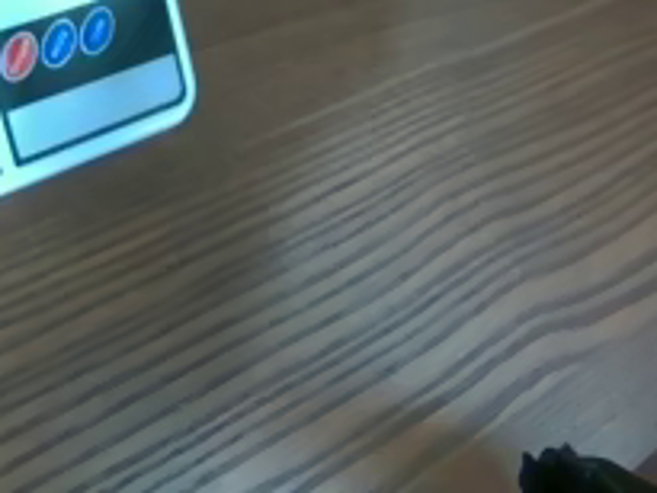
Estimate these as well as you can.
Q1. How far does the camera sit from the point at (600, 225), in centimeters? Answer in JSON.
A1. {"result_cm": 51.5}

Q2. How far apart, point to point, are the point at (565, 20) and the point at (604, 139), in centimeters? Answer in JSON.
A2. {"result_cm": 5.8}

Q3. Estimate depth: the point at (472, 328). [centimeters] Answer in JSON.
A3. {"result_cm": 45.5}

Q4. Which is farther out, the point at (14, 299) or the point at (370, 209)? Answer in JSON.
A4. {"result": "point at (370, 209)"}

